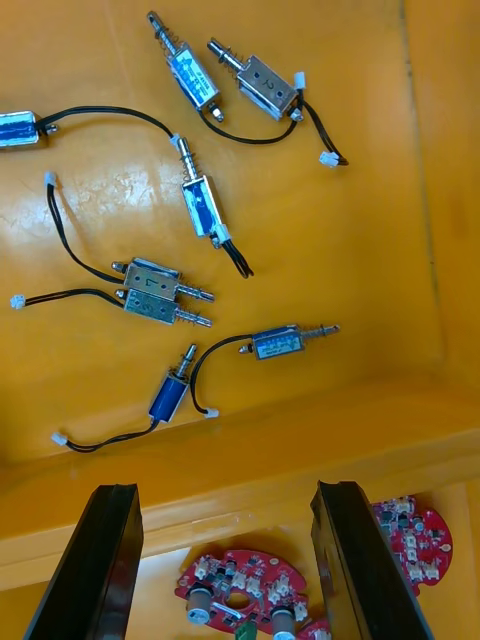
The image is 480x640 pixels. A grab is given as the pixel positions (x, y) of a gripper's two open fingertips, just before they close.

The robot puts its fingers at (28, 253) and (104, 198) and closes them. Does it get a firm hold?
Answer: Yes

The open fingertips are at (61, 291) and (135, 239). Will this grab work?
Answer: No

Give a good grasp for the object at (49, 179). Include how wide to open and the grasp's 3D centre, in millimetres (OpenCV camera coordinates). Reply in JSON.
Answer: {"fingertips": [[52, 251], [92, 224]], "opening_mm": 28, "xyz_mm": [-90, -41, 222]}

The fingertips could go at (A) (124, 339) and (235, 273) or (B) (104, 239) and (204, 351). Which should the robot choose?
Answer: B

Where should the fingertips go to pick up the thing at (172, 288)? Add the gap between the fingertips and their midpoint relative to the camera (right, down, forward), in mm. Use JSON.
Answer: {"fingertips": [[152, 333], [178, 252]], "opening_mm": 51, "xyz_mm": [-39, -10, 232]}

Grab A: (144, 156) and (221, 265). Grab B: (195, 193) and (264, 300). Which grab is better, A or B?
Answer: B

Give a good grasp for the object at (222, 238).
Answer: [[209, 262], [253, 234]]

